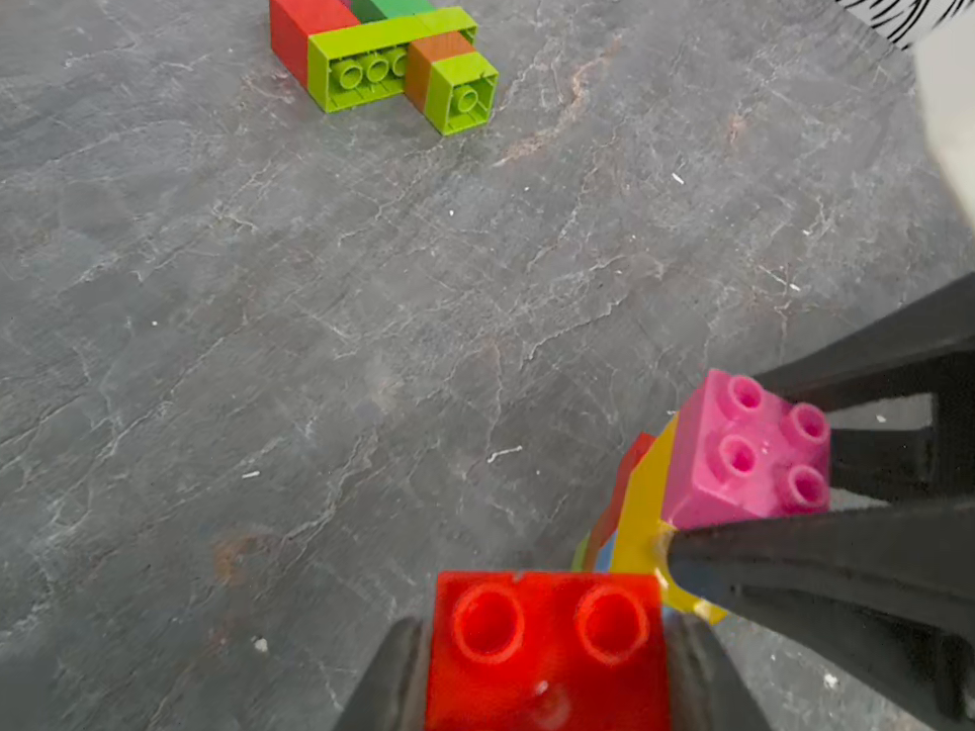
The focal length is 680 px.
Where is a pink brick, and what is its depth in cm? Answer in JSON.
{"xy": [749, 454], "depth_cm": 14.9}
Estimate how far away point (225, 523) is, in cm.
22.6
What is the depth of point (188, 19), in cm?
37.4
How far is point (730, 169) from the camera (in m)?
0.425
